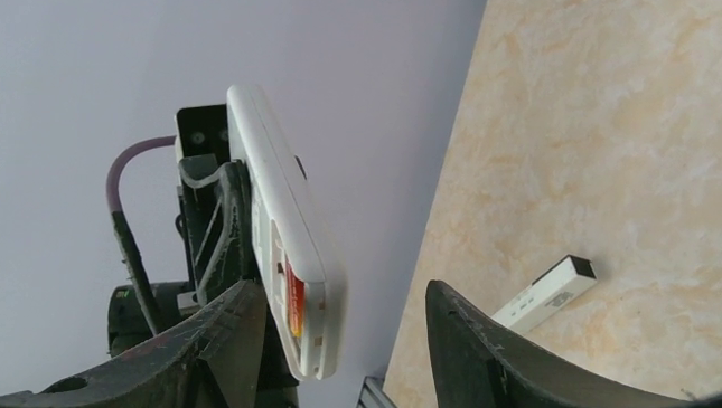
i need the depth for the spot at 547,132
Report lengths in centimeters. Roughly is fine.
The spot at 547,132 is at a depth of 56 cm.
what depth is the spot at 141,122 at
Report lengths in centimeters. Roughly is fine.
In camera coordinates, the spot at 141,122 has a depth of 67 cm.
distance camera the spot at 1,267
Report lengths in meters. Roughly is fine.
The camera sees the spot at 1,267 at a depth of 0.63 m.
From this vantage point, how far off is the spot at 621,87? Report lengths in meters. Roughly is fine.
The spot at 621,87 has a depth from the camera of 0.47 m.
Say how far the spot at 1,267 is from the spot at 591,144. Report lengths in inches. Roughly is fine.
The spot at 1,267 and the spot at 591,144 are 29 in apart.
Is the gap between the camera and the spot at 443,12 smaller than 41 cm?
no
